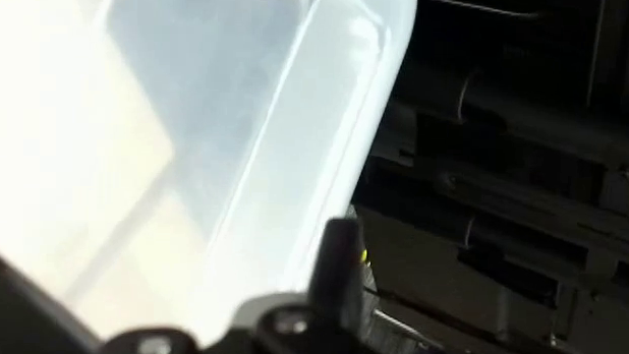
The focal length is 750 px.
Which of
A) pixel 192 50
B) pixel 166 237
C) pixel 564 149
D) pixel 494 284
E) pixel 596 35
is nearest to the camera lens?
pixel 192 50

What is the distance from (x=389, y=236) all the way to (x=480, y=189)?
0.354 metres

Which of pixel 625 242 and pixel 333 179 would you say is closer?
pixel 333 179

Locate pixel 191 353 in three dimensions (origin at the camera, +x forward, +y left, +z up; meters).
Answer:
(0.109, 0.017, -0.025)

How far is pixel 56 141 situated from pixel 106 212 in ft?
0.122

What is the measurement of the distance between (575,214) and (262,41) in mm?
594

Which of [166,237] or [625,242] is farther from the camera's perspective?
[625,242]

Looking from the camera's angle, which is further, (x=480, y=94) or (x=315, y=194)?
(x=480, y=94)

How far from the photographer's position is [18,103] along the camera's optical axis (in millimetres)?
179

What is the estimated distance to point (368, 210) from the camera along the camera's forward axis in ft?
3.345

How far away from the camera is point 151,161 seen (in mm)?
238

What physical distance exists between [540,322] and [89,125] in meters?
1.096

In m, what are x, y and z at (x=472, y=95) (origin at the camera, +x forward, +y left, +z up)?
(0.733, -0.158, 0.082)

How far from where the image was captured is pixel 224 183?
0.924ft

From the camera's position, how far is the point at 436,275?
1.253 meters

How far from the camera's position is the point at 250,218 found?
30.5cm

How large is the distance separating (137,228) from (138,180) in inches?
0.70

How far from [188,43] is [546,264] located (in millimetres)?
757

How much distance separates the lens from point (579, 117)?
68.5 centimetres

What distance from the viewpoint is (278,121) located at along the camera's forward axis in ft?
0.972

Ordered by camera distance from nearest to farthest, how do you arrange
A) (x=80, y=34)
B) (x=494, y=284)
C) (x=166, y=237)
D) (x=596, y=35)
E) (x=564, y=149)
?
(x=80, y=34) < (x=166, y=237) < (x=596, y=35) < (x=564, y=149) < (x=494, y=284)

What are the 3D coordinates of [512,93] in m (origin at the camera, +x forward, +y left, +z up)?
(0.717, -0.195, 0.083)

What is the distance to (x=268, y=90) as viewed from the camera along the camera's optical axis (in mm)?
280
